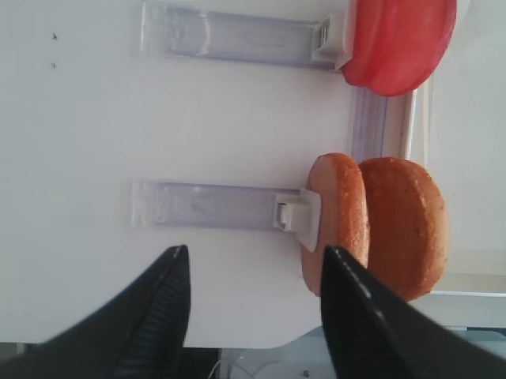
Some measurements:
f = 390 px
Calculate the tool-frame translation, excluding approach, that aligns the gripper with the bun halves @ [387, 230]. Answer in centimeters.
Right: 8.3 centimeters, then down: 5.2 centimeters
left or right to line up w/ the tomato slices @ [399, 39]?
Right
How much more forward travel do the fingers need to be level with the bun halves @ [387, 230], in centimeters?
10.8 centimeters
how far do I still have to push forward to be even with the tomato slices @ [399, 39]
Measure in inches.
5.6 inches
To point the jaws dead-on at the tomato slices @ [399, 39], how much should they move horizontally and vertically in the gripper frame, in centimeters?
Right: 8.8 centimeters, then up: 5.9 centimeters
